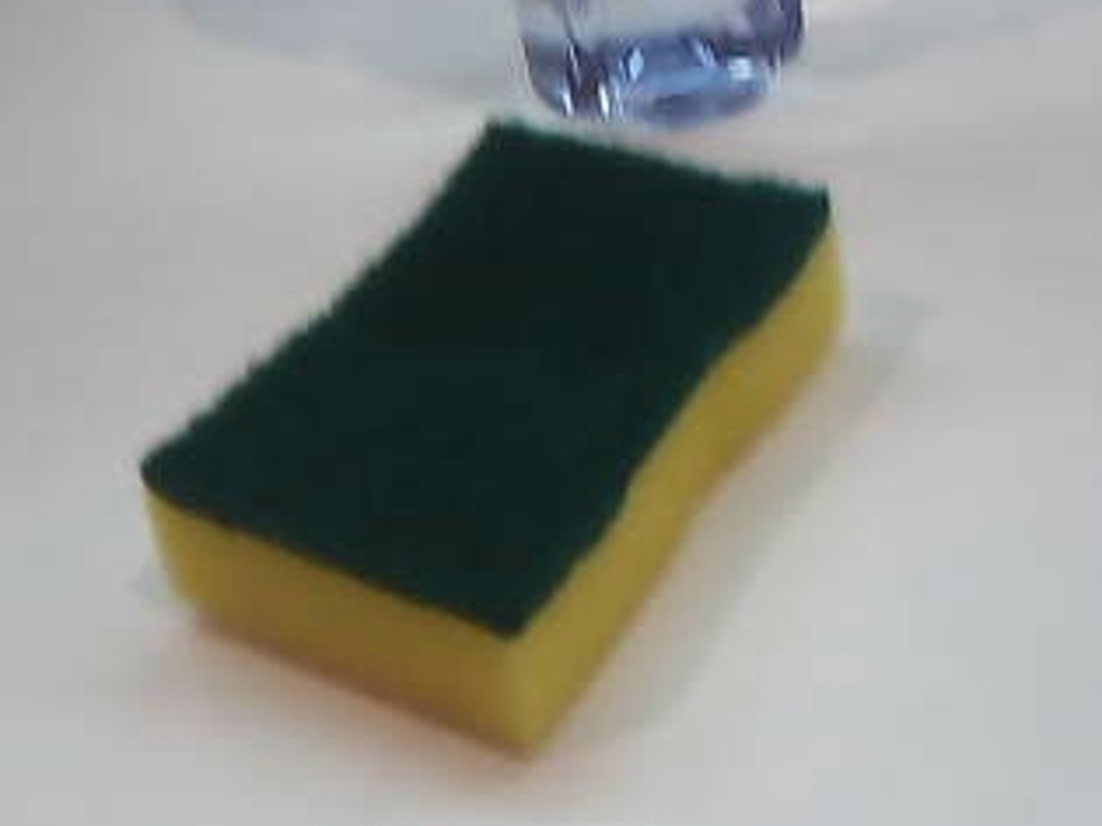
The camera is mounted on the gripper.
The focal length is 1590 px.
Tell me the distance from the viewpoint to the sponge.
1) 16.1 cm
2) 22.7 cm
2)
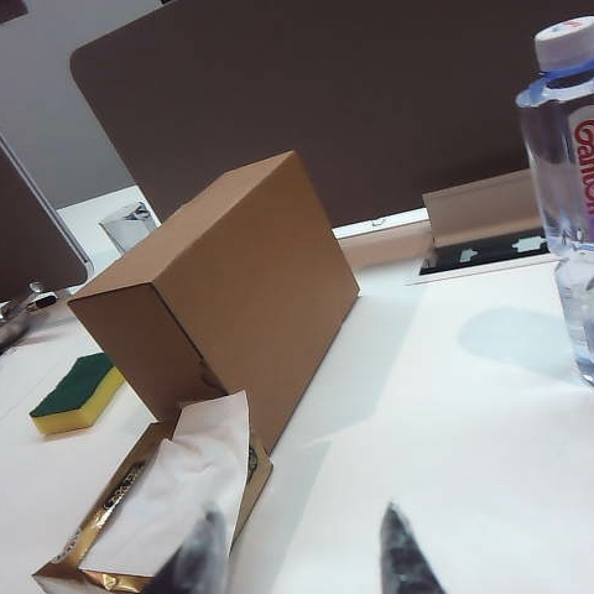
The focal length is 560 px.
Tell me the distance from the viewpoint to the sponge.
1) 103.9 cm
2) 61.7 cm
2)
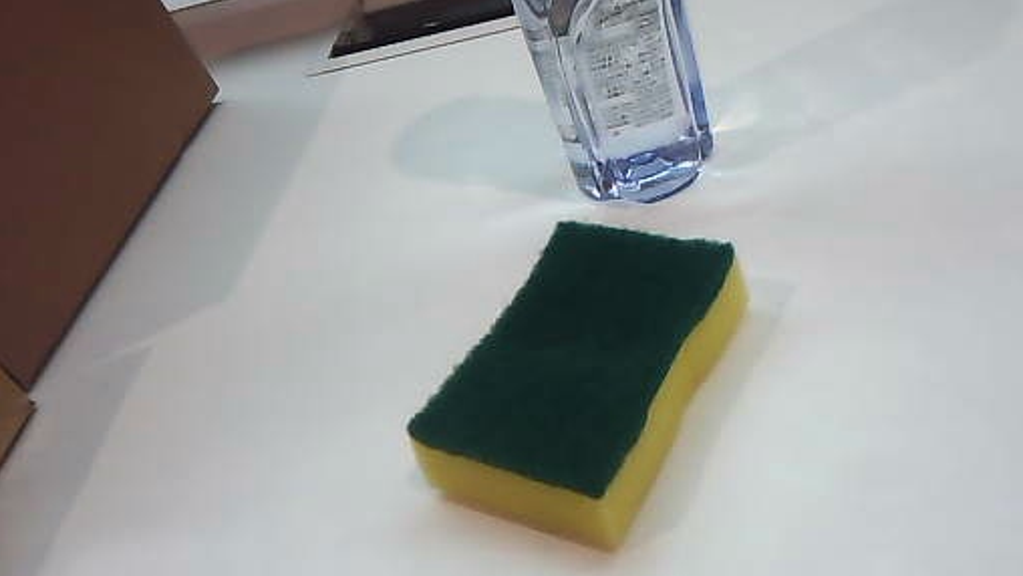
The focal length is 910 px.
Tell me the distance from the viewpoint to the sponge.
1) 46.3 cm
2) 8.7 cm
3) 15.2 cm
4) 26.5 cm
4)
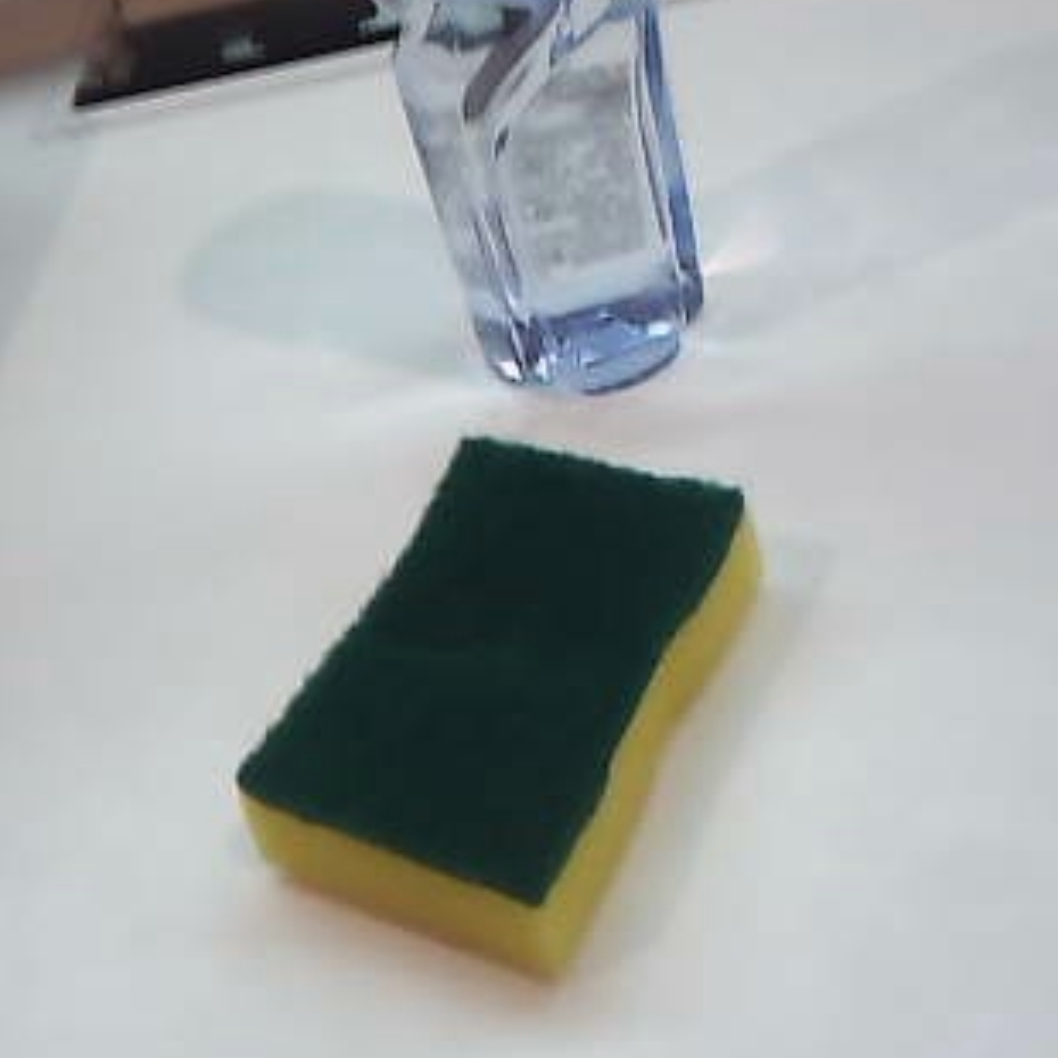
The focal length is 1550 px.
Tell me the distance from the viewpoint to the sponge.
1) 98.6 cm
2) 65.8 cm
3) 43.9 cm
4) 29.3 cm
4)
